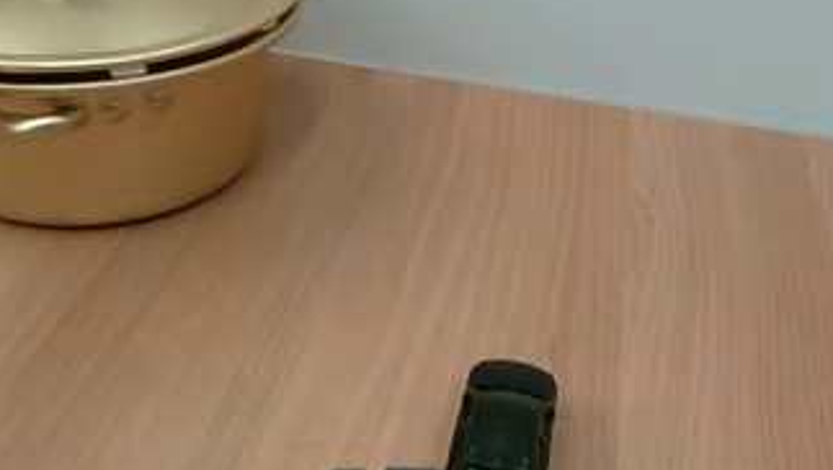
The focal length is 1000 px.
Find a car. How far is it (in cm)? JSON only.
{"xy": [509, 404], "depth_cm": 28.6}
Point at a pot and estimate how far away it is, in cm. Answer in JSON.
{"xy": [68, 42], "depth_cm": 31.9}
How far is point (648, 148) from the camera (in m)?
0.455
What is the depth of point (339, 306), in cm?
34.2
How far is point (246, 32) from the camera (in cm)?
33.8
